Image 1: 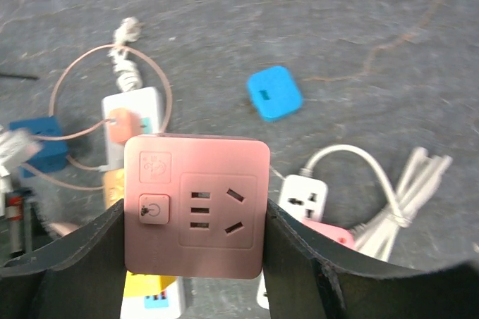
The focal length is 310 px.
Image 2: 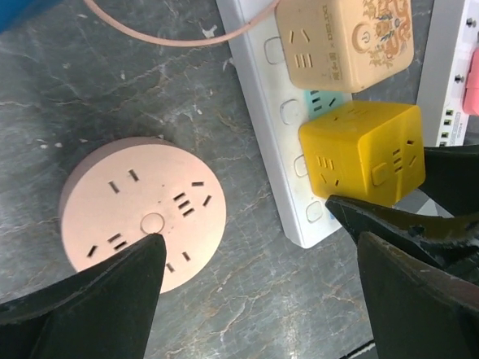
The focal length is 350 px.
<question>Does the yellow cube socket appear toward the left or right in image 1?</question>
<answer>Left.</answer>
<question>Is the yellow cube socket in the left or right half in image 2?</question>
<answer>Right.</answer>
